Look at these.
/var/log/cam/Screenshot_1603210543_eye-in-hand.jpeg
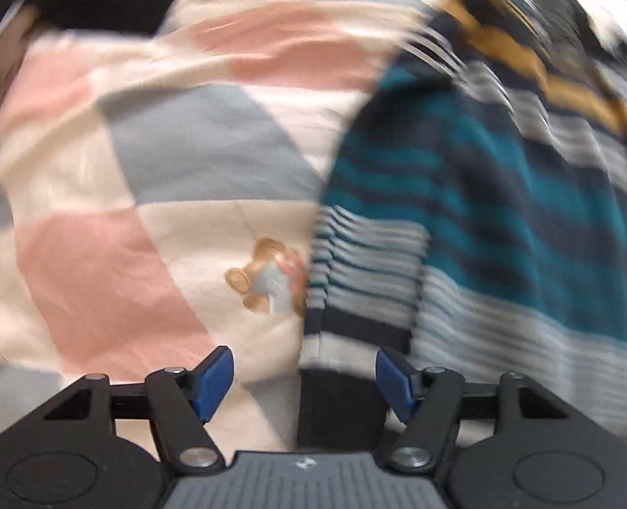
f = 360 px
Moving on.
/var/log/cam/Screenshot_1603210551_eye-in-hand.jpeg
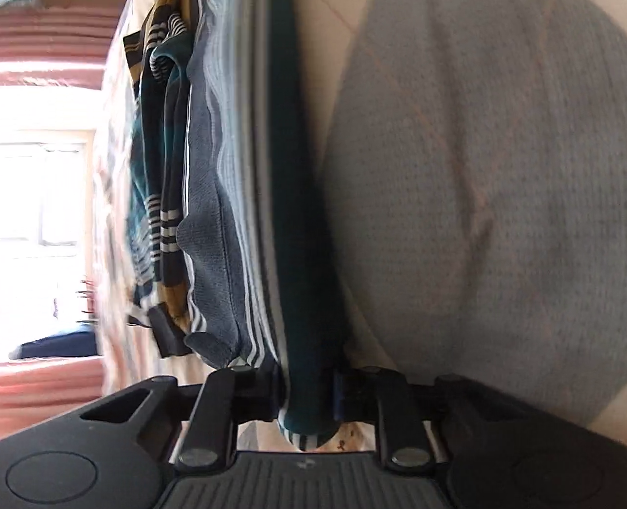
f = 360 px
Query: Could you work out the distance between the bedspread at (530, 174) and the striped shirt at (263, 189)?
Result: 86 mm
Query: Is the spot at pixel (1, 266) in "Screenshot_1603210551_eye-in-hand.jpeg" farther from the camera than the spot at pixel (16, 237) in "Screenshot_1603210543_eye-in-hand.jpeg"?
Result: yes
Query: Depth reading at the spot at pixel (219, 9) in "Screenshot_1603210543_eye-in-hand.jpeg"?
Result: 289 mm
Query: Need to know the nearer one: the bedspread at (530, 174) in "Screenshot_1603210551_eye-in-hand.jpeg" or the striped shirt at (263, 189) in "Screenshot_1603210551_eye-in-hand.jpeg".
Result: the bedspread
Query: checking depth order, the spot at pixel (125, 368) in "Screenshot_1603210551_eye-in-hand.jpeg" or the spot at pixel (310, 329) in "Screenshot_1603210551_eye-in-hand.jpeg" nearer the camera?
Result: the spot at pixel (310, 329) in "Screenshot_1603210551_eye-in-hand.jpeg"
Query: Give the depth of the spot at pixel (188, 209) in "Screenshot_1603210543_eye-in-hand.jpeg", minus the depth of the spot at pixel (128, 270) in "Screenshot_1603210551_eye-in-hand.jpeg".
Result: -294 mm
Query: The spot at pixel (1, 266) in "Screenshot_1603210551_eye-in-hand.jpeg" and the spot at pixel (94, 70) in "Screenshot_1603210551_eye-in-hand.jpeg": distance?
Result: 1428 mm
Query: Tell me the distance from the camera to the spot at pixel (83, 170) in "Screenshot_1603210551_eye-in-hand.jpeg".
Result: 2094 mm
